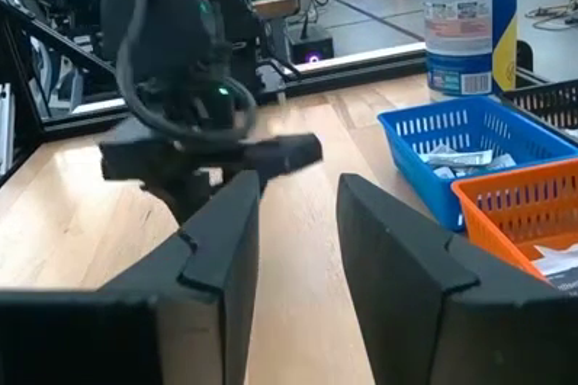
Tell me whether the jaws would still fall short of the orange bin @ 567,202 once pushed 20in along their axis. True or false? false
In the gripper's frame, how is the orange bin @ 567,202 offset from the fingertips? It's 23cm right, 13cm down and 22cm forward.
